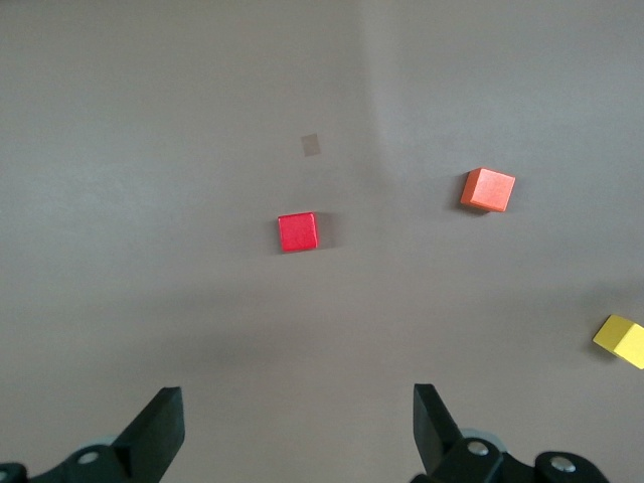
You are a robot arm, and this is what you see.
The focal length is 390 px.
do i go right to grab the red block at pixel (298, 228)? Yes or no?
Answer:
No.
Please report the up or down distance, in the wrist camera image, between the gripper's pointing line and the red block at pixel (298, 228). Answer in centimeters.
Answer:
Up: 5.3 centimeters.
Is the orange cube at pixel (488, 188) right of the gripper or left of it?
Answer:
Right.
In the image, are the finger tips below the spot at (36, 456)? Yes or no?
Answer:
No.
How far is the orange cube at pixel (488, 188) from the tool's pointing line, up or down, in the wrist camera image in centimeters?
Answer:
Up: 10.7 centimeters.
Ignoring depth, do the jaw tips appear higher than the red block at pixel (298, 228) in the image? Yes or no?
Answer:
No.
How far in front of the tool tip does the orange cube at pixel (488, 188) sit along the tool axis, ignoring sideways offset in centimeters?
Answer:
36.8 centimeters.
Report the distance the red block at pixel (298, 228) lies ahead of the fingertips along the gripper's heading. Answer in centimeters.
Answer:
37.7 centimeters.
